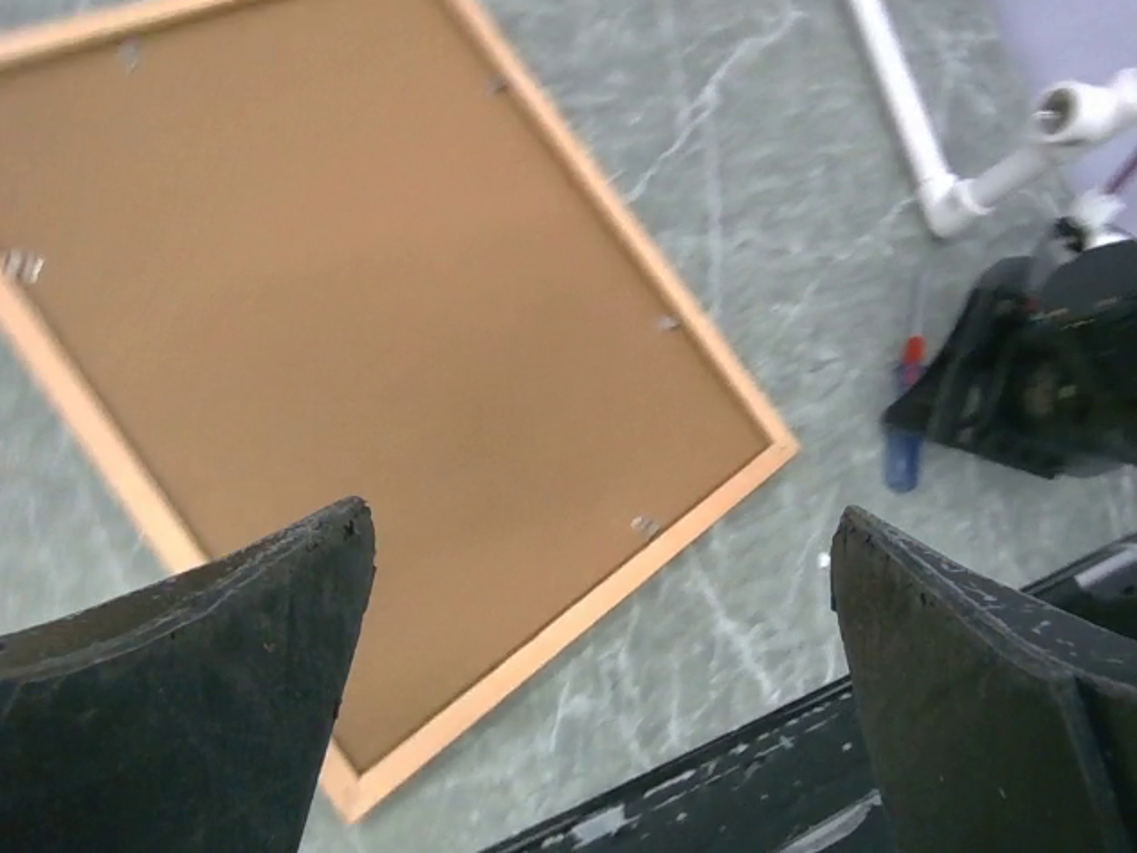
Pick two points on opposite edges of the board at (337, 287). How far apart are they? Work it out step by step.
True span ≈ 33.7 cm
Opposite edges: (95, 461), (564, 126)
Span in the image = √((564 − 95)² + (461 − 126)²) = 576 px
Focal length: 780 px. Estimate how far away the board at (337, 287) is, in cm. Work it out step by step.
Distance = focal length × true span ÷ span in the image = 780 × 33.7 ÷ 576 = 45.6 cm
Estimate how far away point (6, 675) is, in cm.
6.6
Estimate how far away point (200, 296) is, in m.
0.419
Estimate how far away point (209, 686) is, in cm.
9.1
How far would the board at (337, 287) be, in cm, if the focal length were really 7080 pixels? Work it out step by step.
Distance = focal length × true span ÷ span in the image = 7080 × 33.7 ÷ 576 = 414.2 cm
